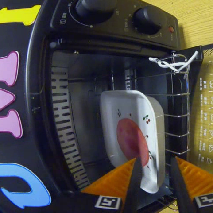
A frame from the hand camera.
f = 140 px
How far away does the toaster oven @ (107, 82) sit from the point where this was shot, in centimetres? about 31.5 centimeters
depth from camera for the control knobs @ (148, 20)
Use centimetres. about 11.7 centimeters
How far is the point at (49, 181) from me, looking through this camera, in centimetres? about 11.0 centimeters
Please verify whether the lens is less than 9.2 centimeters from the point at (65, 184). no
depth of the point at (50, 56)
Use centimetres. about 10.7 centimeters
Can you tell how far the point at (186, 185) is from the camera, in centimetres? about 8.0 centimeters
